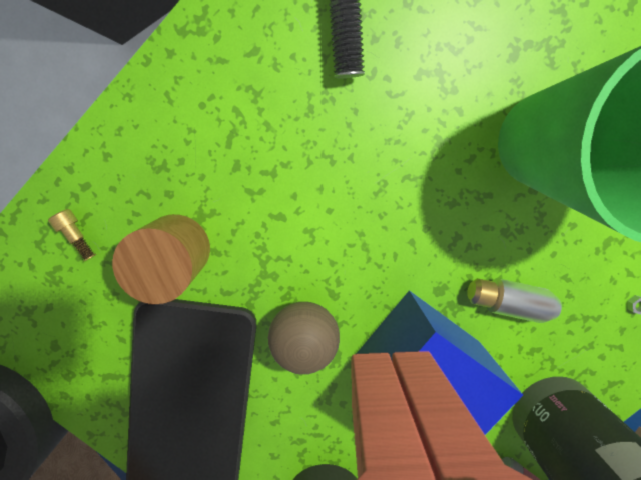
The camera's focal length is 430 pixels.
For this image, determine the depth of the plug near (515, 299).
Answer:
9.4 inches
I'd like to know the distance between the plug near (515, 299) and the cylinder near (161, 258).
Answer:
7.4 inches
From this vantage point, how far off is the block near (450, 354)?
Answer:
8.1 inches
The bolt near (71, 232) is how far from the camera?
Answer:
9.2 inches
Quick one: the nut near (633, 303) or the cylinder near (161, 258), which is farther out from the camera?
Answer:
the nut
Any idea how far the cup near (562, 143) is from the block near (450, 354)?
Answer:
4.1 inches
